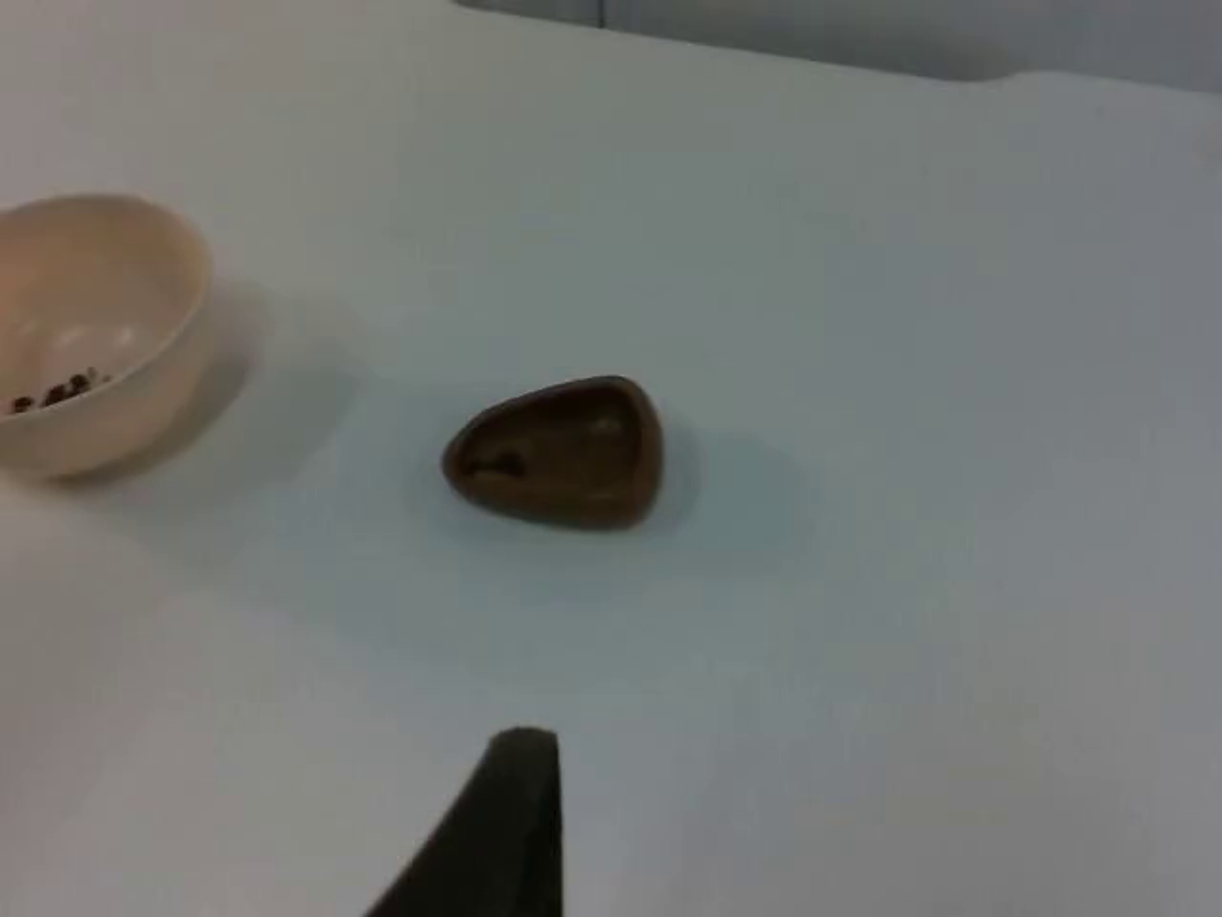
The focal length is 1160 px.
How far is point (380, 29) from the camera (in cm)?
78.5
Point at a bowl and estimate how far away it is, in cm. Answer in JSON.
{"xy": [90, 329], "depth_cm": 57.6}
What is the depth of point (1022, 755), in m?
0.417
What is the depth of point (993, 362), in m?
0.550
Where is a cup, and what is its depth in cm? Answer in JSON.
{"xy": [558, 449], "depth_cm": 51.2}
